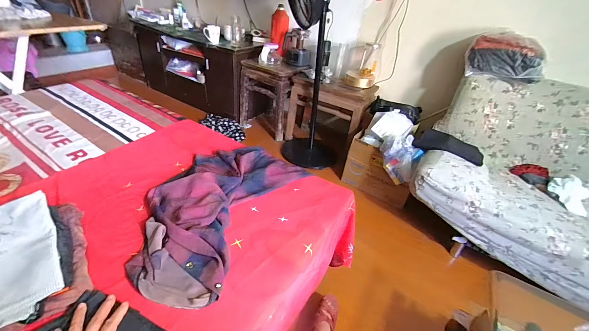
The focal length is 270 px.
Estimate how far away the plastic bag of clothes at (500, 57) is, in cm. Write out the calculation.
Edges: (466, 52), (544, 62)
Physical size ≈ 40.1 cm
Size in the image = √((544 - 466)² + (62 - 52)²) = 79 px
Depth = focal length × physical size / size in the image = 270 × 40.1 / 79 = 137.1 cm
